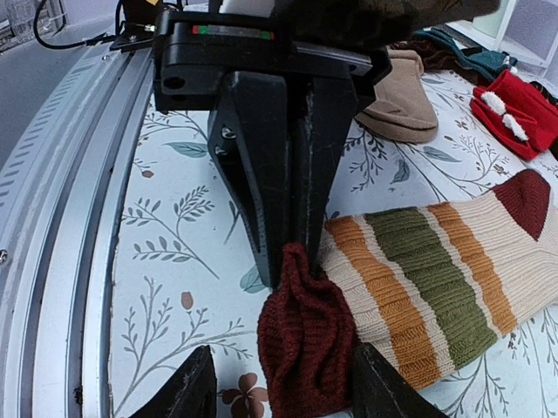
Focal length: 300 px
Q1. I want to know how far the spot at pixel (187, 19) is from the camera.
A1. 87 millimeters or so.

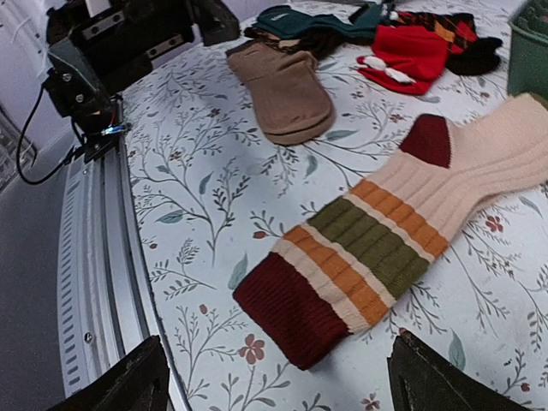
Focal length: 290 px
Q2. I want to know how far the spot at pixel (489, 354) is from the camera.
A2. 120 millimeters or so.

